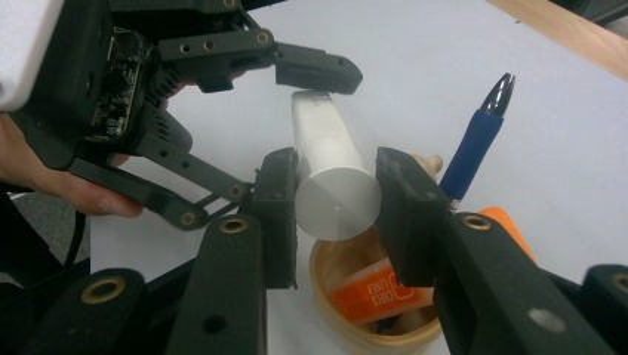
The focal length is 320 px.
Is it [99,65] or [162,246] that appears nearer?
[99,65]

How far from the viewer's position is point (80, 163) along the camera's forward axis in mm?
124

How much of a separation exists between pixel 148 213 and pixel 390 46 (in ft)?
1.01

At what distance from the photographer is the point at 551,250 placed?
0.22 metres

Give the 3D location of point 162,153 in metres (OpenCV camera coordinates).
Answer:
(-0.063, -0.010, 0.135)

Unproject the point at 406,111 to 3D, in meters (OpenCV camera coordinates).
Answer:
(0.088, -0.062, 0.306)

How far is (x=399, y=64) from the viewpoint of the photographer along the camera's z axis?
0.35 metres

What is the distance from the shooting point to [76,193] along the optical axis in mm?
133

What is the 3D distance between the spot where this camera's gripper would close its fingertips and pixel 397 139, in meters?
0.19

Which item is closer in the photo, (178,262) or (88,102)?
(88,102)

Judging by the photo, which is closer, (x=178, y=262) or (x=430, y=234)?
(x=430, y=234)

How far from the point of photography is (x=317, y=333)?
197mm

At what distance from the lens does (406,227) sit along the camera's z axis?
0.08 metres

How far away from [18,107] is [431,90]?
12.24 inches

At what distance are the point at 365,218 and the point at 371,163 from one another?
18.4 centimetres

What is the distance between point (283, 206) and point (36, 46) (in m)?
0.10

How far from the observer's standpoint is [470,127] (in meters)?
0.13

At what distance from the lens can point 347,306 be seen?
16.9cm

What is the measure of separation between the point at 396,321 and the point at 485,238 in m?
0.13

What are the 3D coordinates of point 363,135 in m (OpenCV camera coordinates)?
(0.045, -0.038, 0.292)

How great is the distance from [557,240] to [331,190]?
21.5 centimetres

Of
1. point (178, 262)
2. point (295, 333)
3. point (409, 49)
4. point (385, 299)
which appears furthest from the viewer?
point (409, 49)

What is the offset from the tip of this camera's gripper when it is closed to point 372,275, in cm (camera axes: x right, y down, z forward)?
(2.0, 4.1, 4.4)

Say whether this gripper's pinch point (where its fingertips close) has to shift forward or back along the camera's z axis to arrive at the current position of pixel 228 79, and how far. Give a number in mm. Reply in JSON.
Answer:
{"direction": "forward", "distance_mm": 49}

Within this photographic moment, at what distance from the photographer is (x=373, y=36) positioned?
0.39 m

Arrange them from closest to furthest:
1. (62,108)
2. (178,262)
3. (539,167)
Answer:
(62,108)
(178,262)
(539,167)

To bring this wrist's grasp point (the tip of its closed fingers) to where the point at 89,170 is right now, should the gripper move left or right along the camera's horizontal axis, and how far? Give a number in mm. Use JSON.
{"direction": "left", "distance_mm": 96}
